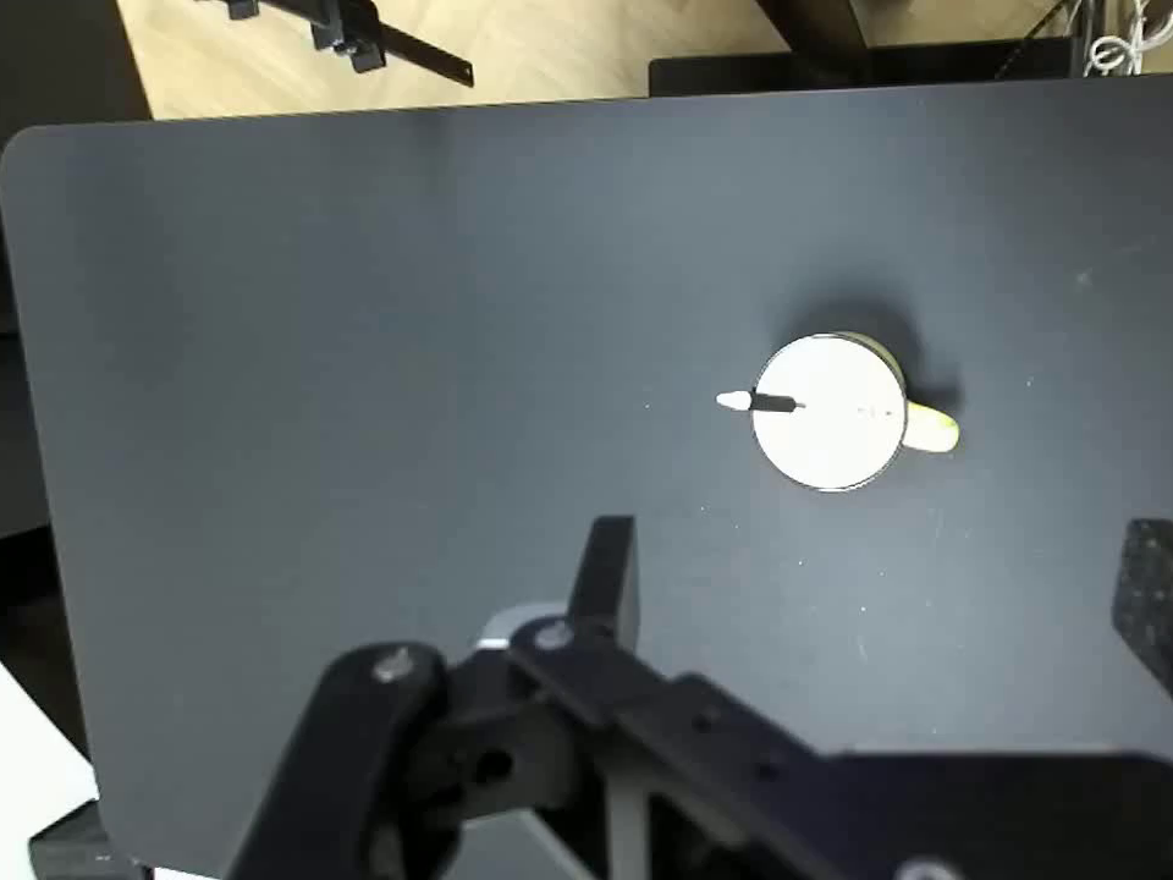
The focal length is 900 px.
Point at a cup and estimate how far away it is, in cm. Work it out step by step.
Location: (833, 441)
Opposite edges: (756, 441), (904, 382)
Span in pixels = sqrt((904 - 756)^2 + (441 - 382)^2) = 159 px
Real span ≈ 9.7 cm
Depth = focal length * real span / span in pixels = 900 * 9.7 / 159 = 54.9 cm
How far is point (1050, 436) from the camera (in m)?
0.599
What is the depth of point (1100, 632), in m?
0.619
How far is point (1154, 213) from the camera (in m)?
0.556
